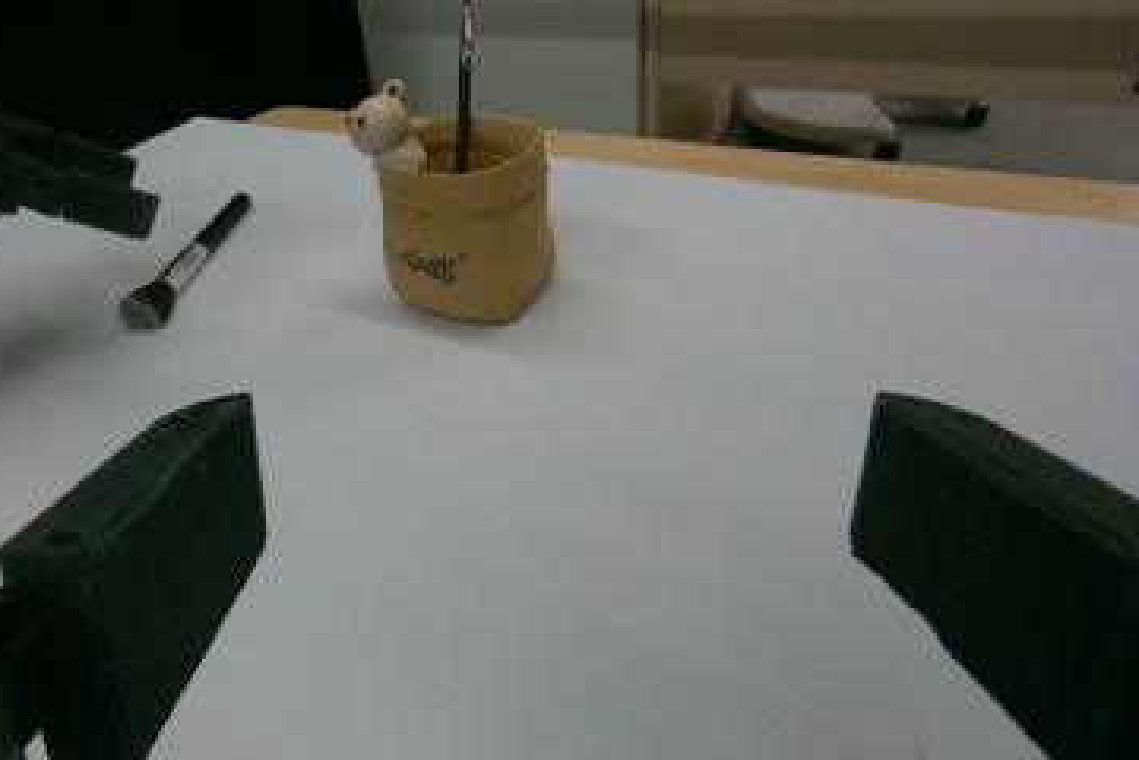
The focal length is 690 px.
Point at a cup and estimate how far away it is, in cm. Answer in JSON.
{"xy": [466, 216], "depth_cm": 29.3}
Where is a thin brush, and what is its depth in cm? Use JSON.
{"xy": [463, 61], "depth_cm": 33.2}
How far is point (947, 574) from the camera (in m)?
0.083
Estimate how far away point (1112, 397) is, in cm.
24.6
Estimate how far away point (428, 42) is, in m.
1.621
